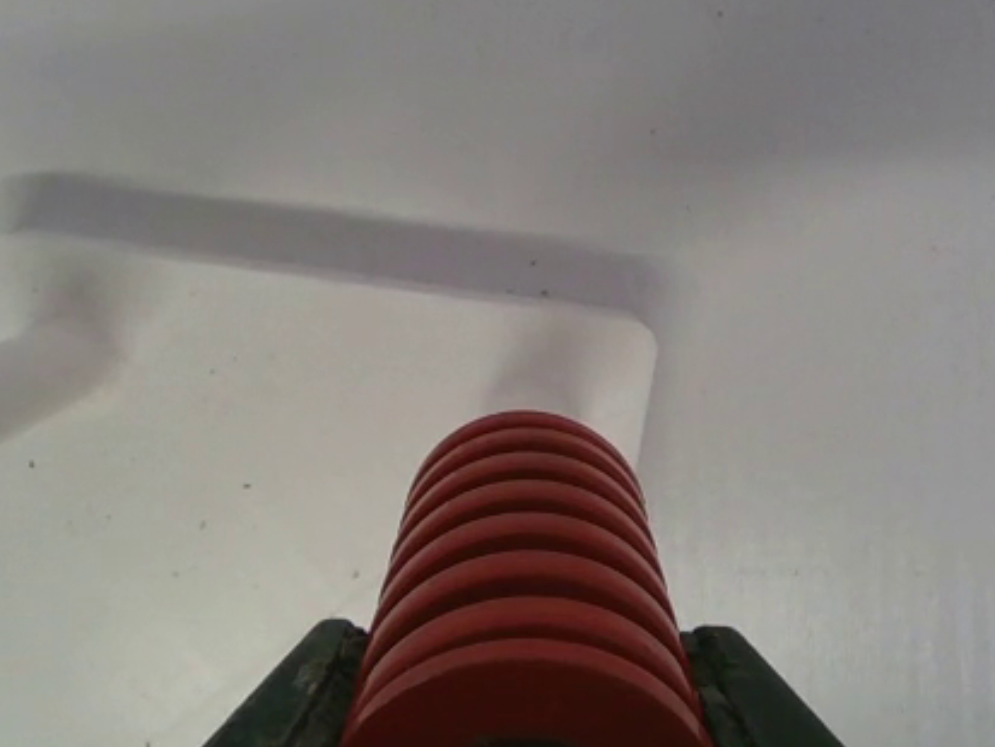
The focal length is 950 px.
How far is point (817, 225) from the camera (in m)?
0.17
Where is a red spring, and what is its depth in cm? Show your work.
Pixel: (536, 625)
Edge pixels: (362, 668), (687, 668)
Span in the image = 687 − 362 = 325 px
Physical span ≈ 2.6 cm
Depth = focal length × physical span / span in the image = 950 × 2.6 / 325 = 7.6 cm
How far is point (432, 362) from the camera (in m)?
0.17
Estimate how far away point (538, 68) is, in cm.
16.7
